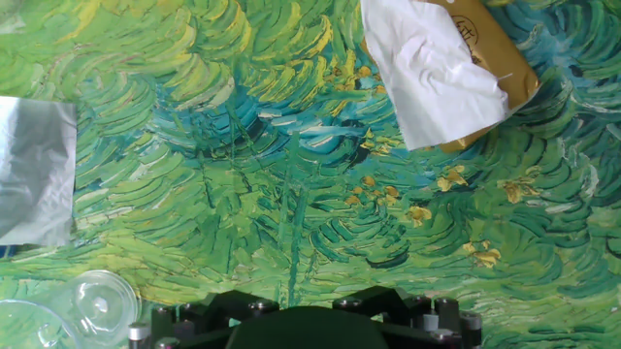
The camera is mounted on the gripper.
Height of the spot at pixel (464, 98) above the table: 6.6 centimeters
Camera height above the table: 42.6 centimeters
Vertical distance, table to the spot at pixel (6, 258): 0.0 centimeters
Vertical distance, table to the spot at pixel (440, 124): 5.5 centimeters
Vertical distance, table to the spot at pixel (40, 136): 2.3 centimeters
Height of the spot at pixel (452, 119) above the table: 6.2 centimeters
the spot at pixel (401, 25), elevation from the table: 5.8 centimeters
